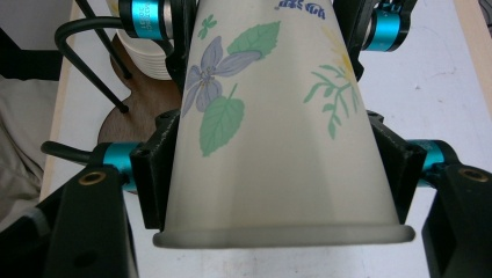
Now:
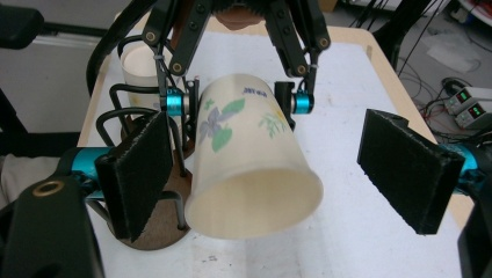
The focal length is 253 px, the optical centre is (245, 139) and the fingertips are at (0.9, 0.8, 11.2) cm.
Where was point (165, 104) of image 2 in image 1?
[129, 16]
